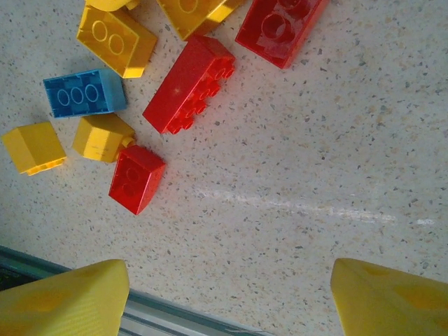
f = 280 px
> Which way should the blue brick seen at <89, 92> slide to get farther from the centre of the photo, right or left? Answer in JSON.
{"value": "left"}
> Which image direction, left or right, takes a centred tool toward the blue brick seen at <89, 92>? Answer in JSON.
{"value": "left"}
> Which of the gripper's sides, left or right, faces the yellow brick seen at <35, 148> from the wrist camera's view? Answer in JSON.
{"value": "left"}
